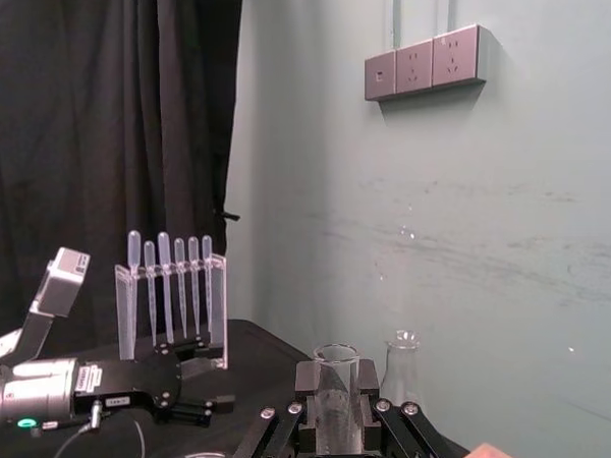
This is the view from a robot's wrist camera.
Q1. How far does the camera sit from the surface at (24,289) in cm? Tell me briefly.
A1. Roughly 109.2 cm from the viewpoint.

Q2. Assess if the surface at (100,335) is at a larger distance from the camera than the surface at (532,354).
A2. Yes

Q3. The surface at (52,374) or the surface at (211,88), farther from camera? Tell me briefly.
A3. The surface at (211,88), I'd say.

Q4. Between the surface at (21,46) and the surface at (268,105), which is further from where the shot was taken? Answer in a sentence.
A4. The more distant is the surface at (268,105).

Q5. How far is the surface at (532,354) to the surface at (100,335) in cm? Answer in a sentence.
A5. The distance is about 111.8 cm.

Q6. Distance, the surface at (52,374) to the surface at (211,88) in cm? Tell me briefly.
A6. Close to 98.7 cm.

